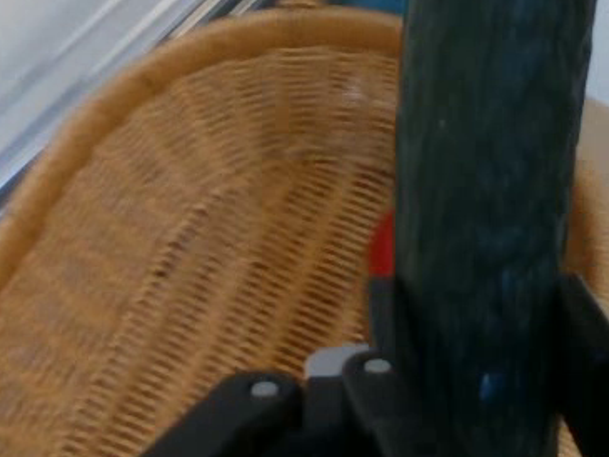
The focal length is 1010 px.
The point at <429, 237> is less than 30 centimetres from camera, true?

Yes.

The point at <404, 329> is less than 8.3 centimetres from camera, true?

No.

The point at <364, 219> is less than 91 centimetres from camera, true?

Yes.

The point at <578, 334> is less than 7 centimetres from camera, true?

No.

